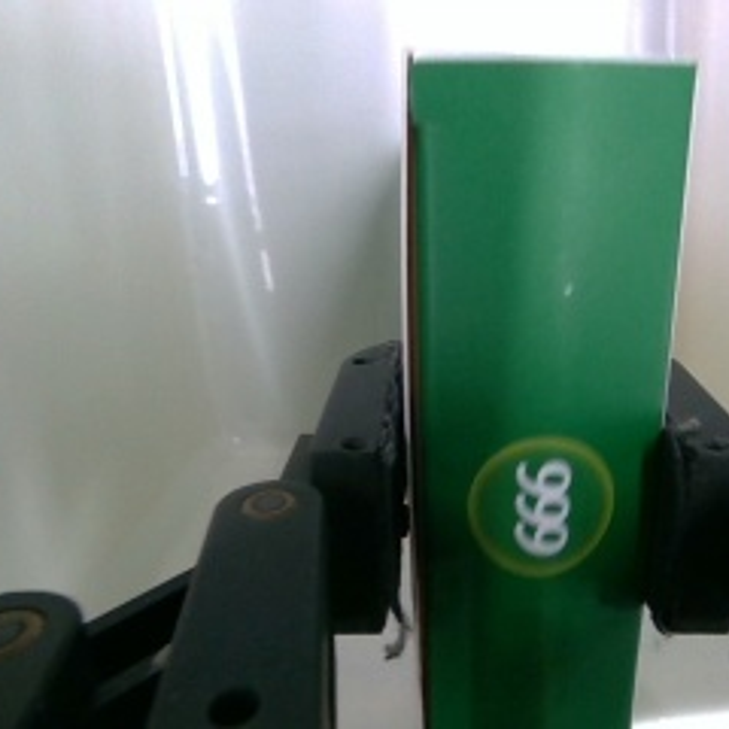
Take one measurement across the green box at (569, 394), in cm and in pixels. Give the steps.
Physical span ≈ 2.9 cm
Endpoints: (414, 394), (663, 394)
Span in pixels = 663 - 414 = 249 px
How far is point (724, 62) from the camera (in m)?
0.182
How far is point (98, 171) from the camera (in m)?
0.188
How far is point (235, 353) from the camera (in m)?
0.210
